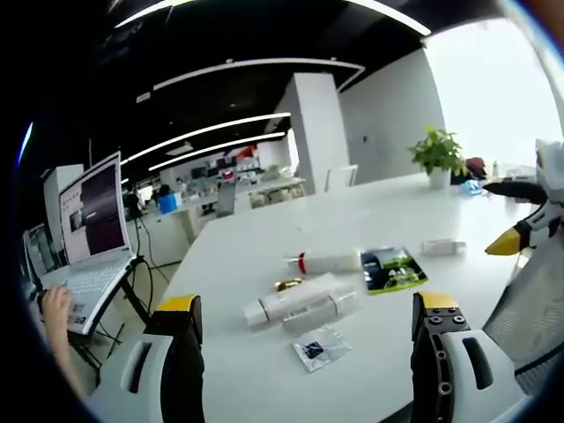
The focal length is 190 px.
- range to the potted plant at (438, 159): 30.7 in
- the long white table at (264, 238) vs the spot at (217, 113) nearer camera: the long white table at (264, 238)
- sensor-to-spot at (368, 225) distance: 22.8 in
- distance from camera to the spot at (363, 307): 10.4 in
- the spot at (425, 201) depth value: 27.2 in
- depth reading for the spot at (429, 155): 32.2 in
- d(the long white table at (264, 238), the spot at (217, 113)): 163.4 in
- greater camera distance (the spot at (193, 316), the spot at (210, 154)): the spot at (210, 154)
